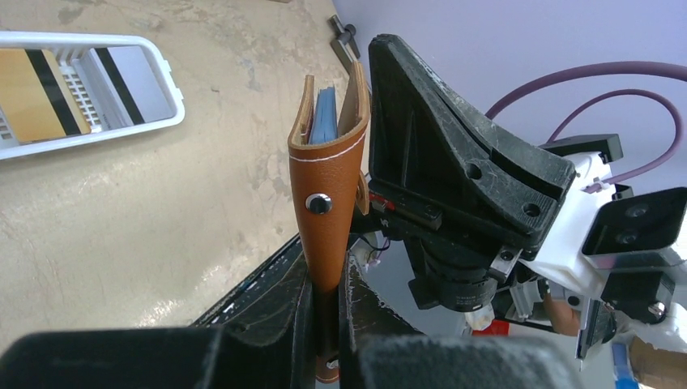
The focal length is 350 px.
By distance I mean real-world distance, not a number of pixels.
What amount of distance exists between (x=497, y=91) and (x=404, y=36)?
0.764 feet

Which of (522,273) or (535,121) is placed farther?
(535,121)

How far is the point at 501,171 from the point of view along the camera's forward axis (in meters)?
0.174

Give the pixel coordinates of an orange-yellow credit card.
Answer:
[32,93]

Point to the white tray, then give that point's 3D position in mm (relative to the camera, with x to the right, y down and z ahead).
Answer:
(166,117), at (-216, -94, 408)

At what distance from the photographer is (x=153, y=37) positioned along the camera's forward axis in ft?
1.482

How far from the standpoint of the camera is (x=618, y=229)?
0.167 m

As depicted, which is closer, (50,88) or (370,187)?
(370,187)

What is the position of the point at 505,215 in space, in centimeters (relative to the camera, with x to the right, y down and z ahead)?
(7.5, 0.9, 16.5)

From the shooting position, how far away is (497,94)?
0.720 meters

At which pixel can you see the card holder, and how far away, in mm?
(328, 190), 88 mm

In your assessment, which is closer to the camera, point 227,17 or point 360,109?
point 360,109

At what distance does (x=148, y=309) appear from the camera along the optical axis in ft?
1.274

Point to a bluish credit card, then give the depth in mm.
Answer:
[327, 113], 103 mm

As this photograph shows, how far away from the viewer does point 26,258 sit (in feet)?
1.042

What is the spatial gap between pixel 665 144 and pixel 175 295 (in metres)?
0.840

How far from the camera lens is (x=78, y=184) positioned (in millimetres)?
359

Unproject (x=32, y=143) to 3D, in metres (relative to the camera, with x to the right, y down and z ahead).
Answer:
(-0.283, -0.049, 0.308)

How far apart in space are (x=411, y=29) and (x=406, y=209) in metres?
0.670

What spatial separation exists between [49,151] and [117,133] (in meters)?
0.065

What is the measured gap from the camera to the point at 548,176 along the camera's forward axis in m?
0.173
